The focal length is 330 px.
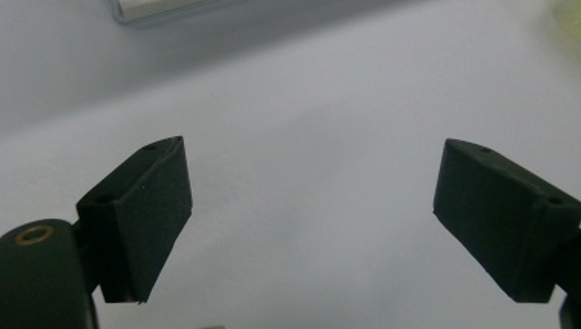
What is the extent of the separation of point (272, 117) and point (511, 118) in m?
0.169

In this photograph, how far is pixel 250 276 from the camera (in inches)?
6.56

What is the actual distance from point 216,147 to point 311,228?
6.9cm

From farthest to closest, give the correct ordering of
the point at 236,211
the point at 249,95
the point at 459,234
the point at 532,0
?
the point at 532,0 → the point at 249,95 → the point at 236,211 → the point at 459,234

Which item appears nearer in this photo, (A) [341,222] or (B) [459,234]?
(B) [459,234]

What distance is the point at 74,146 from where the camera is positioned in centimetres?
17.2

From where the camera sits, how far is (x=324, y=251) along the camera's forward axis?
177mm

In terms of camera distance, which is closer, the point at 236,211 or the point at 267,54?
the point at 236,211

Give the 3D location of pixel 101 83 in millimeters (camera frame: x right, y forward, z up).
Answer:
(-106, 186, 46)

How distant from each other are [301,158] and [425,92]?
102 mm

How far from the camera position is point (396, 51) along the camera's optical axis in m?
0.232

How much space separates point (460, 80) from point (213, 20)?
0.174 m

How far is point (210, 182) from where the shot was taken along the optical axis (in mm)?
179

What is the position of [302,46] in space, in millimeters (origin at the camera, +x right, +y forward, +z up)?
(8, 218, 78)

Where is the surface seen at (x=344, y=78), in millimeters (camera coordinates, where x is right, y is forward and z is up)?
(35, 216, 56)

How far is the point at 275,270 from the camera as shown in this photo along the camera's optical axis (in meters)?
0.170

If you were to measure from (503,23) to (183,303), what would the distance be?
11.79 inches

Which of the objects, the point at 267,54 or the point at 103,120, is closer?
the point at 103,120

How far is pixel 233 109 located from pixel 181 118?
0.030 m

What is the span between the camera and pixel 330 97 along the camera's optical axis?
210 mm

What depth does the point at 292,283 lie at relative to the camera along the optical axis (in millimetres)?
169

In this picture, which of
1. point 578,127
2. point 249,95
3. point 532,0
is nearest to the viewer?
point 249,95

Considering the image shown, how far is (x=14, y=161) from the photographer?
165 millimetres
